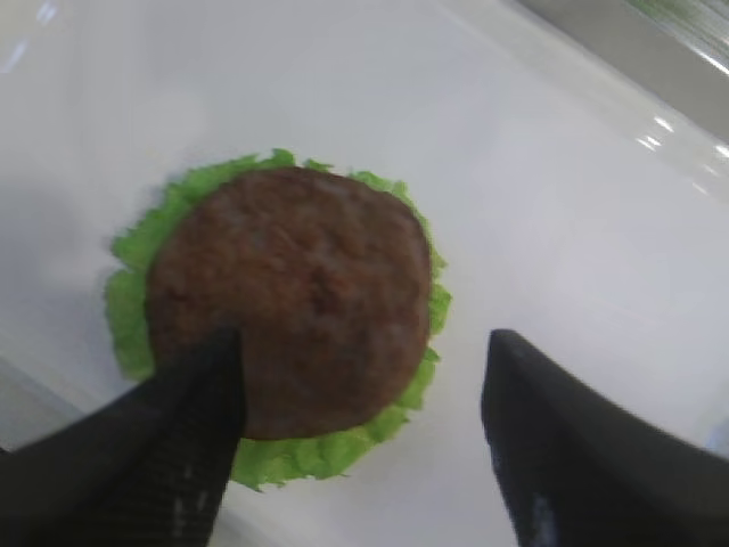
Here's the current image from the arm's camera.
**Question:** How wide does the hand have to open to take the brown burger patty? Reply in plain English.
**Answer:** About 9.0 cm across.

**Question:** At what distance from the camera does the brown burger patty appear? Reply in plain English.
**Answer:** Roughly 17.5 cm.

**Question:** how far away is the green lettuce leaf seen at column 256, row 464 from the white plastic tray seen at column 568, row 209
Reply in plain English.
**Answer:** Best guess: 14.8 cm.

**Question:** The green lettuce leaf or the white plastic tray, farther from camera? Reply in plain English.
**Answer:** Looks like the white plastic tray.

